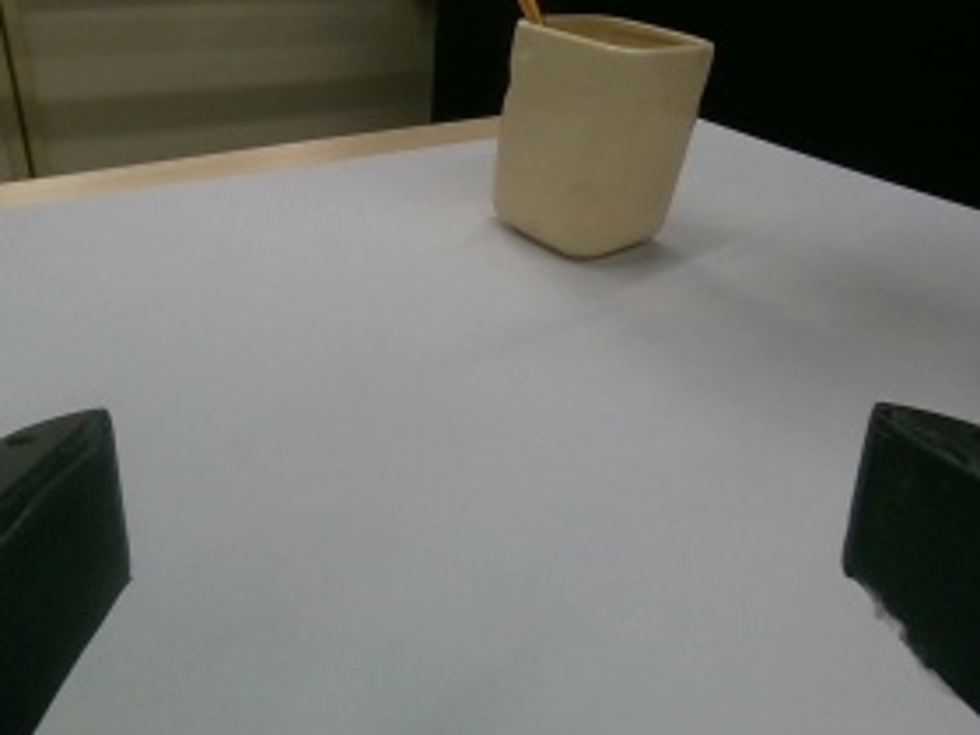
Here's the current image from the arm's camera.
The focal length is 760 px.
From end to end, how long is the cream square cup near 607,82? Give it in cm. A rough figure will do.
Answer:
At full length, the cream square cup near 607,82 measures close to 14cm.
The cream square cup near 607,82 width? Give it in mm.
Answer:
The cream square cup near 607,82 has a width of 97mm.
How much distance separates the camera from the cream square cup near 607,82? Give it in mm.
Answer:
The cream square cup near 607,82 is at a depth of 358mm.
